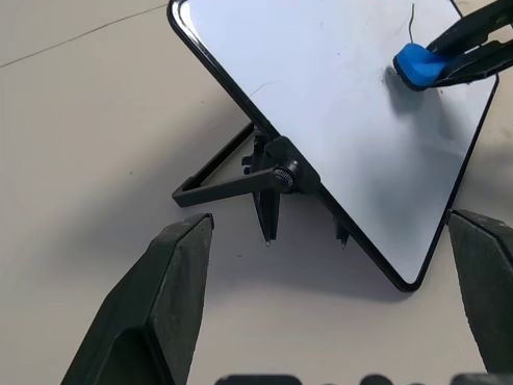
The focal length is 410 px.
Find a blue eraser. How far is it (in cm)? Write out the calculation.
Location: (418, 67)
Opposite edges: (403, 49), (438, 76)
Size in pixels = √((438 − 403)² + (76 − 49)²) = 44 px
Actual size ≈ 3.1 cm
Distance = focal length × actual size / size in pixels = 410 × 3.1 / 44 = 28.9 cm
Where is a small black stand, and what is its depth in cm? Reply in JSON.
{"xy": [277, 171], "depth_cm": 20.3}
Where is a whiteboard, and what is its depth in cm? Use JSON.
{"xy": [305, 33], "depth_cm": 24.0}
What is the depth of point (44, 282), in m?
0.23
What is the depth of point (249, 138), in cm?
32.8
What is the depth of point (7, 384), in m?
0.19
